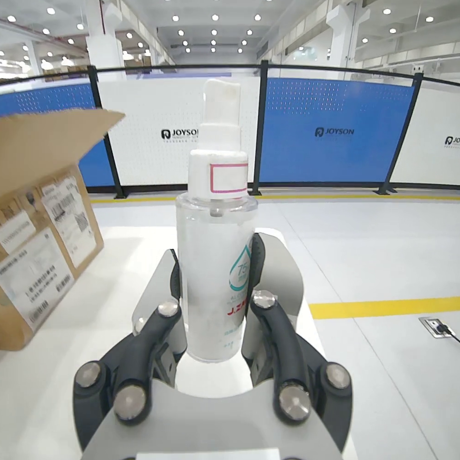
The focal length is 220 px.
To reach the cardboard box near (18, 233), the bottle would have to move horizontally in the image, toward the left.
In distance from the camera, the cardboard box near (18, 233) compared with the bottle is farther.
